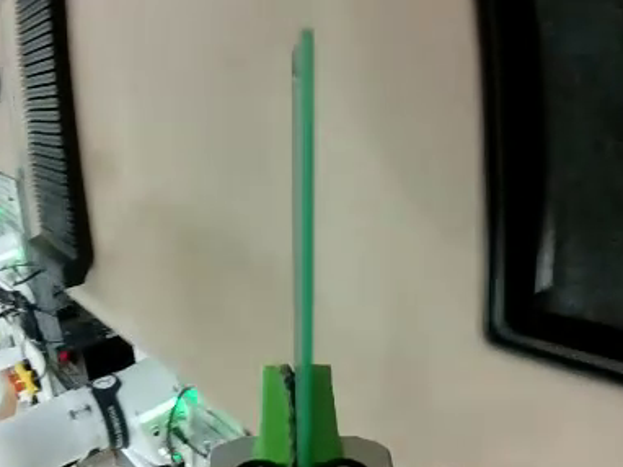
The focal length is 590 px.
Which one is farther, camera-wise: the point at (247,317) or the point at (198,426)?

point at (198,426)

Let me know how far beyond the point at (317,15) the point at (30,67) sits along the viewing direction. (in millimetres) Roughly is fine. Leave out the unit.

394

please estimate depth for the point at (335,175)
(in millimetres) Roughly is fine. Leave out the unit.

350

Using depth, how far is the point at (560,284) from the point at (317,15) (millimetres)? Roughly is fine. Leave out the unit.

205

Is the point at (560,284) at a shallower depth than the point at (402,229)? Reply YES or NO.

YES.

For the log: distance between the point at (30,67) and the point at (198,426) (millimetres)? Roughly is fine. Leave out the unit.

629

